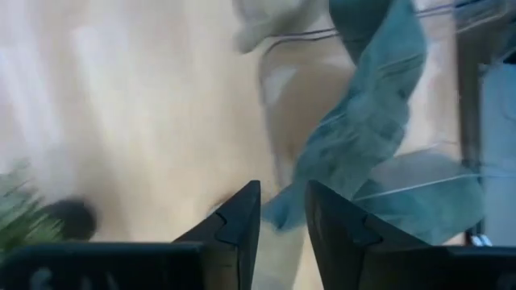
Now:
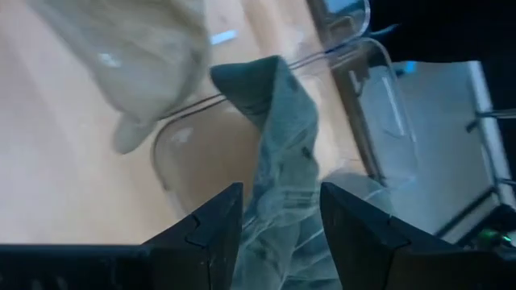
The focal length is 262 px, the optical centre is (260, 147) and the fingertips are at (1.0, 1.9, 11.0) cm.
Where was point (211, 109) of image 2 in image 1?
[321, 42]
